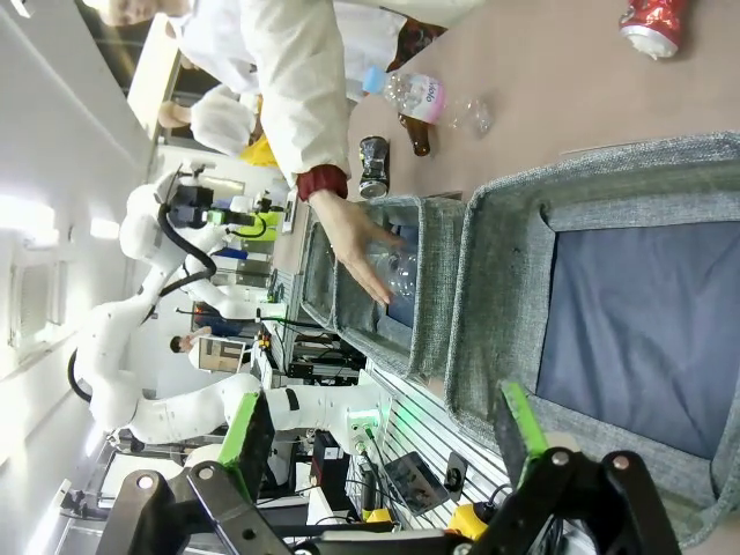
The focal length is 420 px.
Q1. the point at (148, 339) vs the point at (228, 342), which is further away
A1. The point at (148, 339).

Q2. What distance is there between the point at (436, 110) and the point at (228, 342)? (in cm)
A2. 339.2 centimeters.

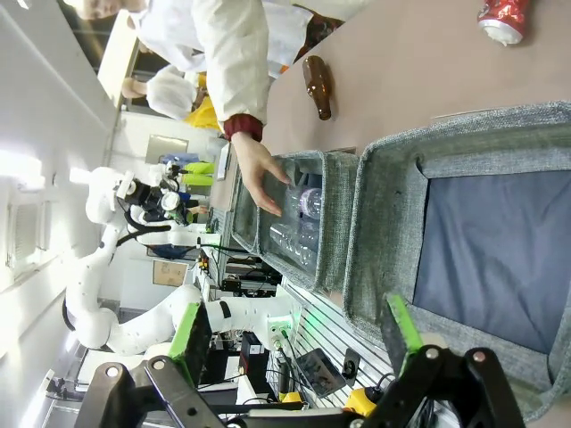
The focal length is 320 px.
Q3. the point at (416, 179) vs the point at (493, 164), which is further away
A3. The point at (416, 179).

Q4. What distance is there between the point at (70, 72) and the point at (493, 164)? (in cm)
A4. 406.5 centimeters.

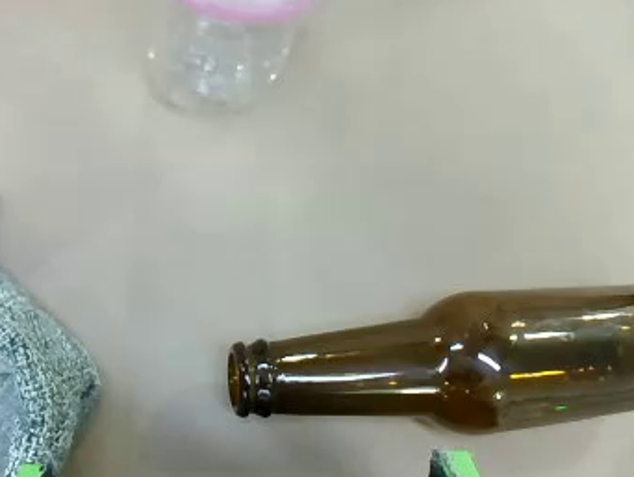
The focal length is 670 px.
Q5. What distance is there between the point at (425, 377) and the point at (151, 136)? (in cm)
A5. 14.2 centimeters.

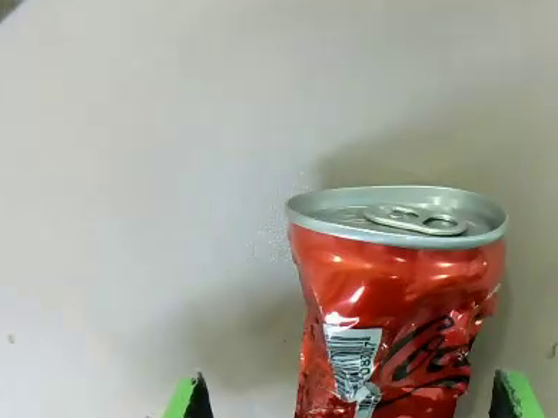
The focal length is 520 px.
Q6. What distance is there between the point at (198, 305) and the point at (135, 354)? (in cm)
A6. 3.3 centimeters.

